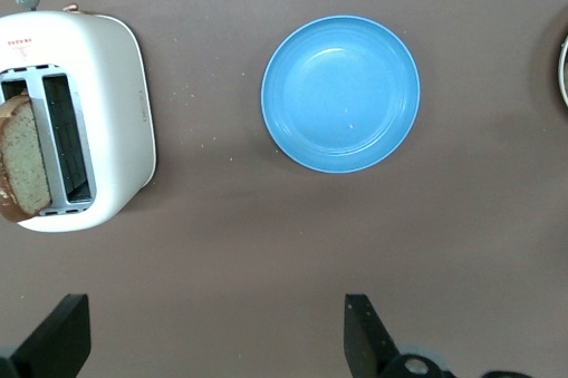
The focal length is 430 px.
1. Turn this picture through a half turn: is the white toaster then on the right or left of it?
right
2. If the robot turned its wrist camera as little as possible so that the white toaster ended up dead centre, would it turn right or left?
left
